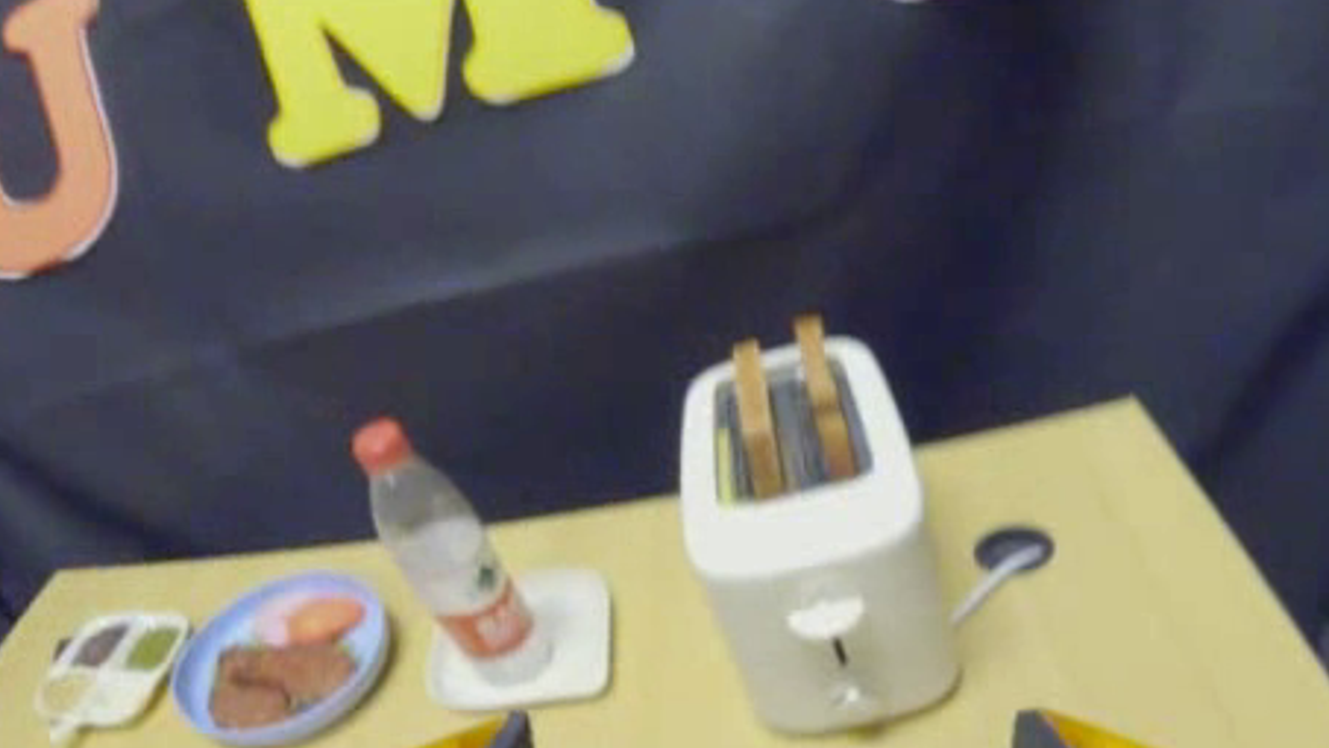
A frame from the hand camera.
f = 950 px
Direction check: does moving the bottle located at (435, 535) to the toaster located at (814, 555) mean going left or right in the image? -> right
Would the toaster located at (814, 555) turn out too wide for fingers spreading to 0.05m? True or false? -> True.
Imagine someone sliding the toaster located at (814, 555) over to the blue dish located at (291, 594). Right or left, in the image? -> left
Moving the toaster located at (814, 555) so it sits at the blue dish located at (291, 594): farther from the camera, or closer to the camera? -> farther
